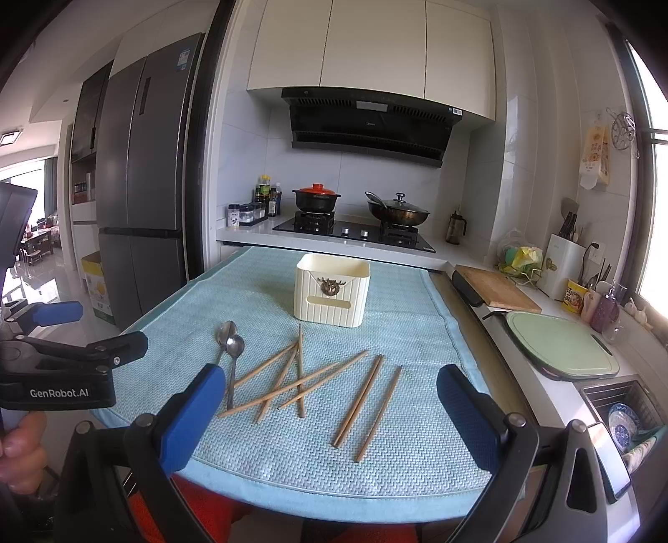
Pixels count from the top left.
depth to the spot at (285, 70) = 919 mm
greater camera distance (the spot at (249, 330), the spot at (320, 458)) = the spot at (249, 330)
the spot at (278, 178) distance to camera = 1522 mm
